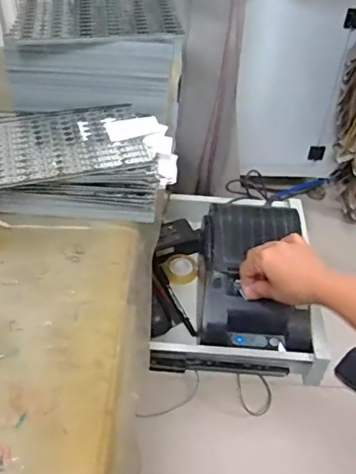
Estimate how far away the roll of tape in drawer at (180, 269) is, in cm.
79.4
